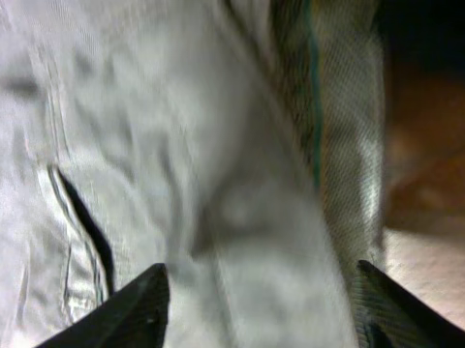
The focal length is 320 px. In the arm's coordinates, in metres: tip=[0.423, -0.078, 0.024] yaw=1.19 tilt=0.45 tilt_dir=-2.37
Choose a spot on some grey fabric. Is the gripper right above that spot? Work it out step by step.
Grey fabric: at (113, 95)
Going straight down, the gripper lands at: (294, 239)
Error right in the picture ≈ -0.088 m
Error up in the picture ≈ 0.055 m
Picture right, in the arm's axes = (cos(yaw), sin(yaw)) = (cos(1.19), sin(1.19)) = (0.372, 0.928)
Picture up, in the arm's axes = (-sin(yaw), cos(yaw)) = (-0.928, 0.372)
Move = error right × picture right + error up × picture up = -0.088 × (0.372, 0.928) + 0.055 × (-0.928, 0.372) = (-0.084, -0.061) m
New position = tip + move = (0.423, -0.078) + (-0.084, -0.061) = (0.339, -0.139) m
Distance to move = √((-0.084)² + (-0.061)²) = 0.104 m
Lined up (within 0.02 m)? 0.104 ≥ 0.02, so no
